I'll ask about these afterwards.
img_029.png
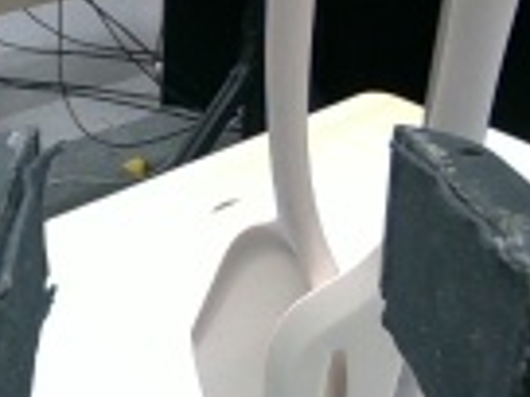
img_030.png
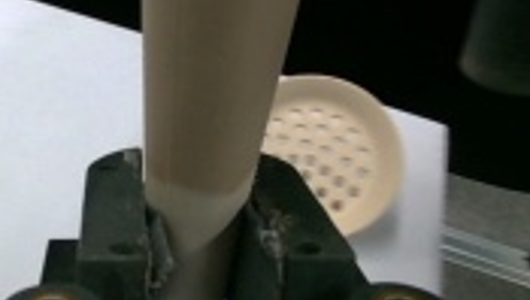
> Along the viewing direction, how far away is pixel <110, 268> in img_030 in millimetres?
77 mm.
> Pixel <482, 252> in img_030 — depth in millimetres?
1366 mm.
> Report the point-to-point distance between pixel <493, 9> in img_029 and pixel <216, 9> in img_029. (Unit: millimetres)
1533 mm.
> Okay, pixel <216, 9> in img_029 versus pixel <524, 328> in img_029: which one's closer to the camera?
Pixel <524, 328> in img_029.
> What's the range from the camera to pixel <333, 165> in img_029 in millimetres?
649 mm.
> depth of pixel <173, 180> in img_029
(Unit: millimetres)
634 mm.
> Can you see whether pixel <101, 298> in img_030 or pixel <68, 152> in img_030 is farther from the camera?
Pixel <68, 152> in img_030.
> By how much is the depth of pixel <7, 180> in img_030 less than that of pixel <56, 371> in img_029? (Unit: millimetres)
74 mm.
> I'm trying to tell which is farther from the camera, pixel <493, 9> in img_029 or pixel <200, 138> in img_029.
Pixel <200, 138> in img_029.
